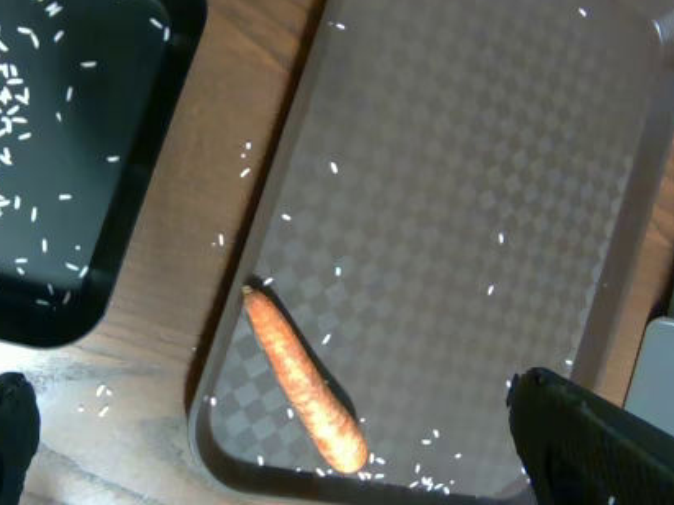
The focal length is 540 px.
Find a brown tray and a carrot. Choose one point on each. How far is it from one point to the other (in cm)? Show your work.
Brown tray: pixel (489, 97), depth ≈ 35.2 cm
Carrot: pixel (325, 417), depth ≈ 29.9 cm
Difference in the image plane ≈ 22.3 cm
Depth difference = 35.2 − 29.9 = 5.3 cm
Distance = √(difference in the image plane² + depth difference²) = √(22.3² + 5.3²) = 22.9 cm
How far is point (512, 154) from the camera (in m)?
0.363
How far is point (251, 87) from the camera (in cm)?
29.7
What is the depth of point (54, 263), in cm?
26.5
